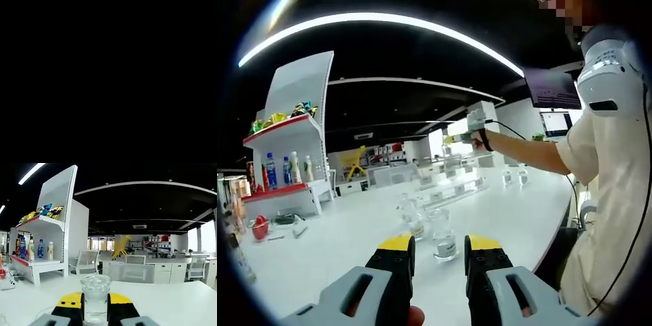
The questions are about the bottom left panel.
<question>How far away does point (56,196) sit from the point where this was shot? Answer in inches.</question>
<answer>About 38.5 inches from the camera.</answer>
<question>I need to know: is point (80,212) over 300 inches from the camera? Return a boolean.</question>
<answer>False</answer>
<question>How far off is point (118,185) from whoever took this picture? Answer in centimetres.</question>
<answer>Roughly 237.2 centimetres from the viewpoint.</answer>
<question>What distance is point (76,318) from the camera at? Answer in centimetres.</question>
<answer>I'd say 5.8 centimetres.</answer>
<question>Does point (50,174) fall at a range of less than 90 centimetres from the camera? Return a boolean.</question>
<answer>False</answer>
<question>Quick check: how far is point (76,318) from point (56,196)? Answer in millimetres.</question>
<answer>My estimate is 1269 millimetres.</answer>
